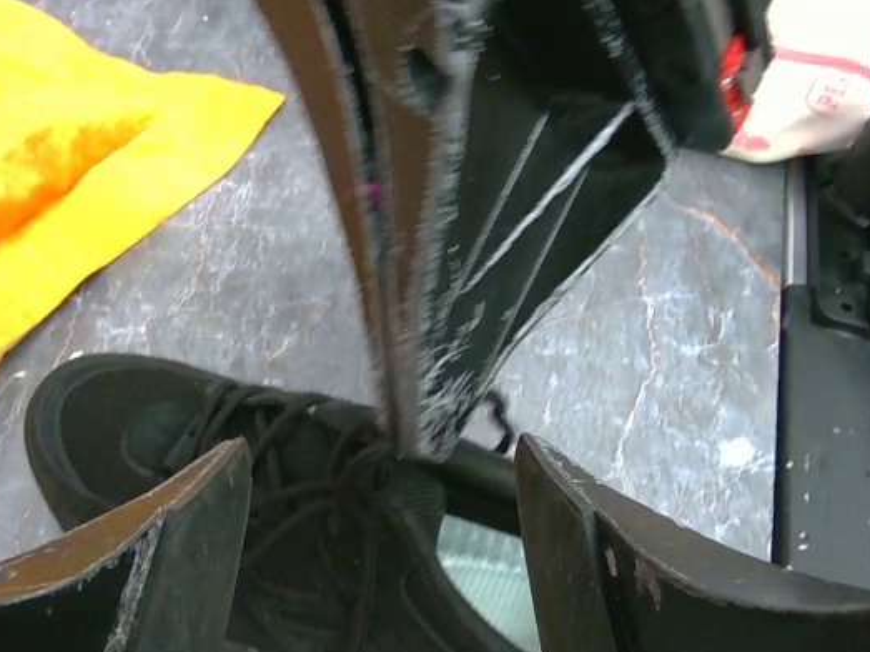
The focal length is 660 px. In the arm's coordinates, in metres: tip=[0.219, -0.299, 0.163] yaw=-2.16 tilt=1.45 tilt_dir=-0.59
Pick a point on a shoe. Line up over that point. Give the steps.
Shoe: pixel (345, 599)
Where the gripper would land: (383, 454)
Error right in the picture ~ -0.013 m
Error up in the picture ~ -0.016 m
Picture right, in the arm's axes = (cos(yaw), sin(yaw)) = (cos(-2.16), sin(-2.16)) = (-0.556, -0.831)
Picture up, in the arm's axes = (-sin(yaw), cos(yaw)) = (0.831, -0.556)
Move = error right * picture right + error up * picture up = -0.013 * (-0.556, -0.831) + (-0.016) * (0.831, -0.556) = (-0.006, 0.020) m
Target = tip + move = (0.219, -0.299) + (-0.006, 0.020) = (0.213, -0.279) m
Length of the move = sqrt((-0.006)**2 + 0.020**2) = 0.021 m
Lined up already (within 0.02 m)? 0.021 >= 0.02, so no
